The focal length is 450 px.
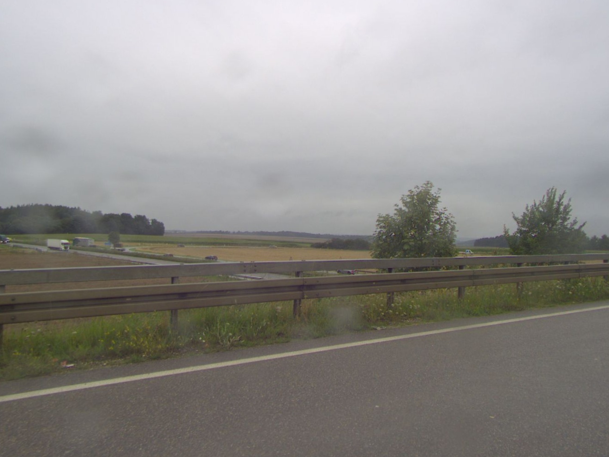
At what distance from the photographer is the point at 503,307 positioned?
29.3 feet

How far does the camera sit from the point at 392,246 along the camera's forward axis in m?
16.4

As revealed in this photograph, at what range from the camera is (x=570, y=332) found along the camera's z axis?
702 centimetres

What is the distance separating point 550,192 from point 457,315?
24.7m

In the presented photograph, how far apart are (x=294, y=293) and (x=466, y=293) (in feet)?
14.7

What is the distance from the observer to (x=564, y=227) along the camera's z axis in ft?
90.9

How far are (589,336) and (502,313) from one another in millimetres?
1475

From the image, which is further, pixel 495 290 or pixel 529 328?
pixel 495 290

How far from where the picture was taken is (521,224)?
2866 centimetres

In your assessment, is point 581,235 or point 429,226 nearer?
point 429,226

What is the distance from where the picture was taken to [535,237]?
28.7 metres

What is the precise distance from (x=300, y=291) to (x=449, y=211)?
11775 millimetres

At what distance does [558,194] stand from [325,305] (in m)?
25.7

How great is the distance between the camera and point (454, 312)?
8136mm

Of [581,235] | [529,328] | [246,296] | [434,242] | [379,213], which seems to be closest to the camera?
[246,296]

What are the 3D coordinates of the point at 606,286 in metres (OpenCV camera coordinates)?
(7.20, 1.33, 11.72)

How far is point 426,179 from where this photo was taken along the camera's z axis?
1637 centimetres

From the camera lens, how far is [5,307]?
155ft

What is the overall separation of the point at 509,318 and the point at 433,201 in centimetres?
923

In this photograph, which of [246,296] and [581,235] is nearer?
[246,296]

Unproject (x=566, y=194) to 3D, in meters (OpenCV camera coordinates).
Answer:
(14.98, -1.92, 27.87)

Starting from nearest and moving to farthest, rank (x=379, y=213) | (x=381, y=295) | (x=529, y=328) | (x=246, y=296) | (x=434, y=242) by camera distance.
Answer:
(x=246, y=296), (x=529, y=328), (x=381, y=295), (x=434, y=242), (x=379, y=213)

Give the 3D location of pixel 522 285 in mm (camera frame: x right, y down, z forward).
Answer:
(5056, 1271, 11216)
